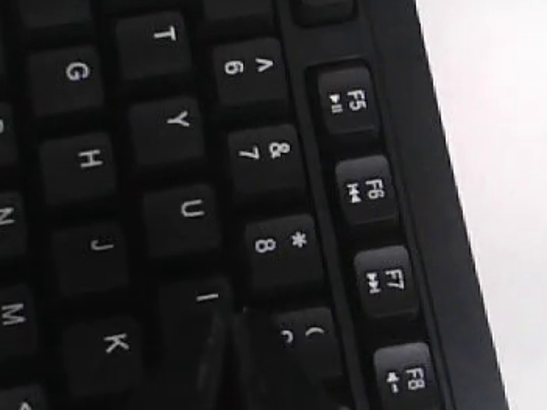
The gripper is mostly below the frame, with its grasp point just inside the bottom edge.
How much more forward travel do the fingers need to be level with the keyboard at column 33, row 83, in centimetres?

5 centimetres.

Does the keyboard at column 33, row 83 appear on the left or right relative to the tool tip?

Left.

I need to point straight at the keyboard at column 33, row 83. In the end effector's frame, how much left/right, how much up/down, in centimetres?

Left by 4 centimetres, up by 4 centimetres.

